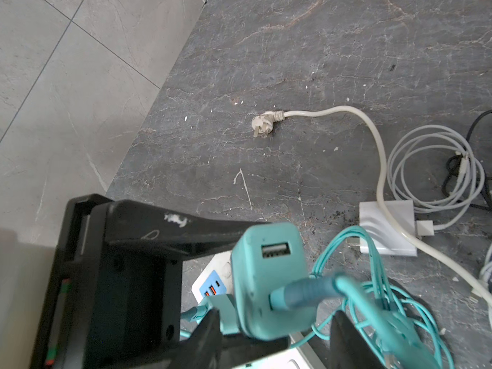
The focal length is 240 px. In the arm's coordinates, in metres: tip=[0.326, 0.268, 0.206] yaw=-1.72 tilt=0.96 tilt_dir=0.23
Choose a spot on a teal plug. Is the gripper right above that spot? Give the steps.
Teal plug: pixel (267, 256)
Where the gripper would land: (272, 319)
Error right in the picture ~ 0.000 m
Error up in the picture ~ 0.022 m
Picture right, in the arm's axes = (cos(yaw), sin(yaw)) = (cos(-1.72), sin(-1.72)) = (-0.149, -0.989)
Picture up, in the arm's axes = (-sin(yaw), cos(yaw)) = (0.989, -0.149)
Move = error right * picture right + error up * picture up = 0.000 * (-0.149, -0.989) + 0.022 * (0.989, -0.149) = (0.022, -0.003) m
Target = tip + move = (0.326, 0.268) + (0.022, -0.003) = (0.348, 0.265) m
Distance to move = sqrt(0.022**2 + (-0.003)**2) = 0.022 m
Lined up (within 0.02 m)? 0.022 >= 0.02, so no
